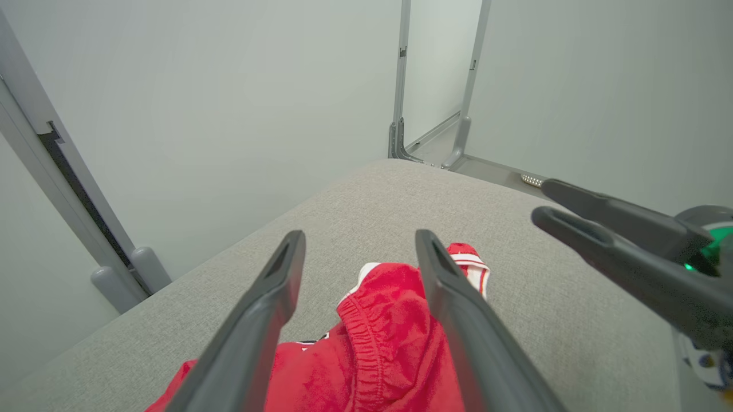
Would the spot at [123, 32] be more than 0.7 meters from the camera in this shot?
No

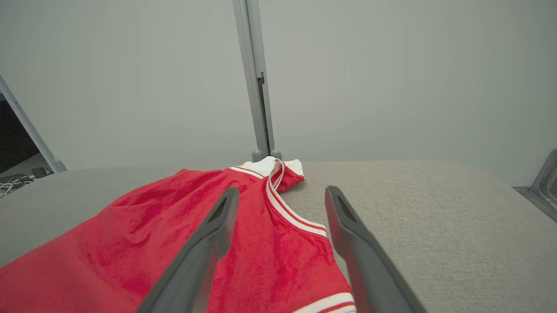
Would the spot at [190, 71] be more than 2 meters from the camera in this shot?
No

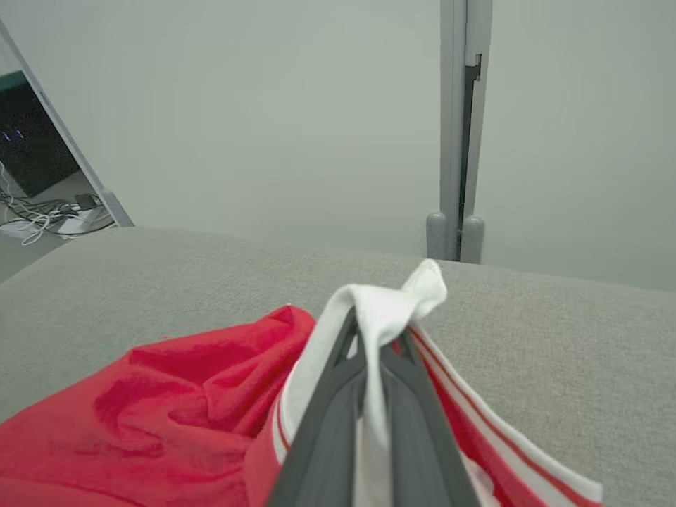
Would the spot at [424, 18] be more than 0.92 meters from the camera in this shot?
No

